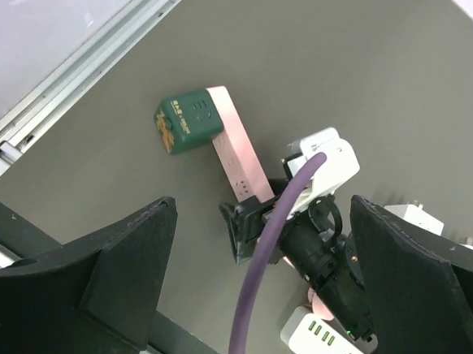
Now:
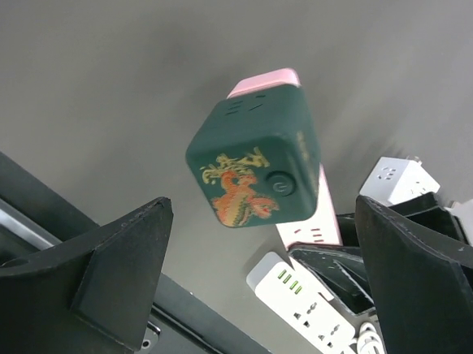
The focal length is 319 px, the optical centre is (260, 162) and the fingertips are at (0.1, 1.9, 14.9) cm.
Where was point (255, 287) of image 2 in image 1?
[288, 341]
